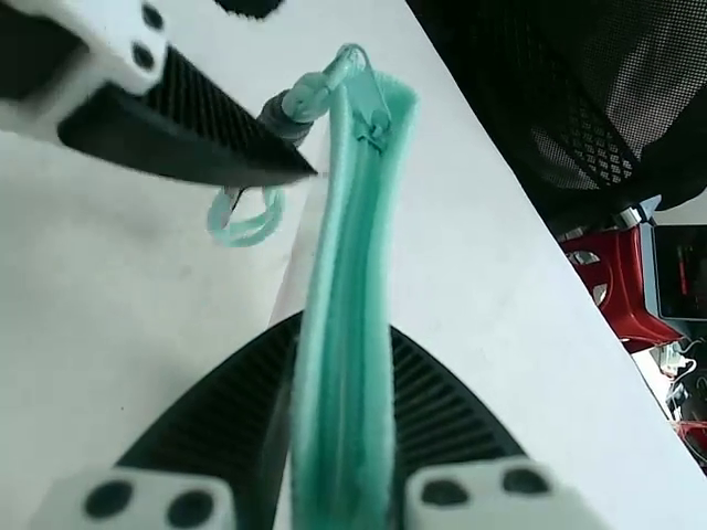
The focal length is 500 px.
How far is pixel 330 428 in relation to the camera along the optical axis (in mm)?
105

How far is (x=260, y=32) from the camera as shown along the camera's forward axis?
373 millimetres

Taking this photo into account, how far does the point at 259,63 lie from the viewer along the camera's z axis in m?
0.363

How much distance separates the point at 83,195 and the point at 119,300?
0.201 feet

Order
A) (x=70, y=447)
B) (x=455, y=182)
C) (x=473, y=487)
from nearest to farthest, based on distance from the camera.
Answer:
(x=473, y=487), (x=70, y=447), (x=455, y=182)

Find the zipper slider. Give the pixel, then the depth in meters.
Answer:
[370, 120], 0.136 meters

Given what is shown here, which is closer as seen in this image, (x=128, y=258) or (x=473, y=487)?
(x=473, y=487)

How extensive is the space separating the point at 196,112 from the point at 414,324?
0.873 feet

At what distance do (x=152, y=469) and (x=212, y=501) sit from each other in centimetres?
1.5

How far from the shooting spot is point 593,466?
0.424 metres

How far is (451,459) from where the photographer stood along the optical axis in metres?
0.087

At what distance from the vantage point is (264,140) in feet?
0.484

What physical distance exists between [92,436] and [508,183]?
396mm

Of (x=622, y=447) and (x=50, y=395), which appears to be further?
(x=622, y=447)

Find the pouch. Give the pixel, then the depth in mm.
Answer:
(348, 254), 122 mm

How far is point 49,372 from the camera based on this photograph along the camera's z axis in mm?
240

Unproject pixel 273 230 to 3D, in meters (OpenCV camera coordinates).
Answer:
(-0.059, -0.023, 0.325)

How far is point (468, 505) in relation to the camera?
74 mm

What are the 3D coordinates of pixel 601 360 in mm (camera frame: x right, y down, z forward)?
(225, 90, 474)
